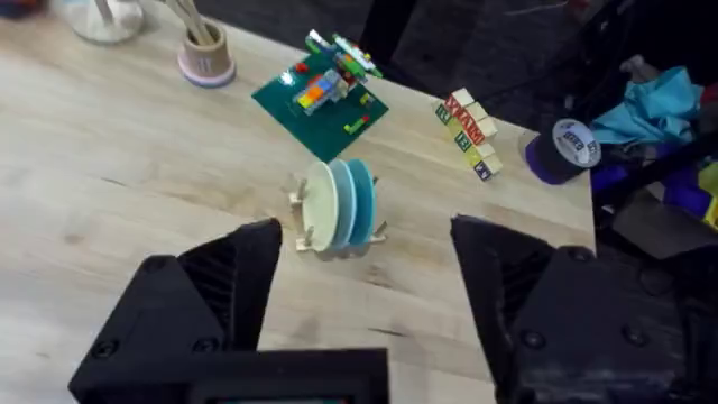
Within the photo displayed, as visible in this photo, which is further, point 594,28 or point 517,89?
point 594,28

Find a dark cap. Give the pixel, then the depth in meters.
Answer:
(570, 148), 0.735 meters

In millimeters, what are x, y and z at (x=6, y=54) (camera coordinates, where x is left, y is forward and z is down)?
(488, 559, -194)

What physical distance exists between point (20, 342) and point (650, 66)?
246.6cm

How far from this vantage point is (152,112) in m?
0.58

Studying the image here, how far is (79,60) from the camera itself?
1.917ft

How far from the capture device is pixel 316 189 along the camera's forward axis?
526 mm

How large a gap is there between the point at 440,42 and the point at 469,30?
22.4cm

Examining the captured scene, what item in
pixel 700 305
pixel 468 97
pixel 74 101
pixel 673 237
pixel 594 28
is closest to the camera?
pixel 74 101

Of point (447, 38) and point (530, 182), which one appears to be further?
point (447, 38)

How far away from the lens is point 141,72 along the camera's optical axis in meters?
0.60

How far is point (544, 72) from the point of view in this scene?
7.259 ft

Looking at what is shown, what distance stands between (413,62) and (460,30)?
0.40m

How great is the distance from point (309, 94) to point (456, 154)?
273 millimetres

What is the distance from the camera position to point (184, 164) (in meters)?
0.56

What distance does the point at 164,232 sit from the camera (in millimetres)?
523

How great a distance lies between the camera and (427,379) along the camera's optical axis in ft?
1.76

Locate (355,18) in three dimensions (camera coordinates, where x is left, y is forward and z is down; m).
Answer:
(0.043, 1.958, -0.849)
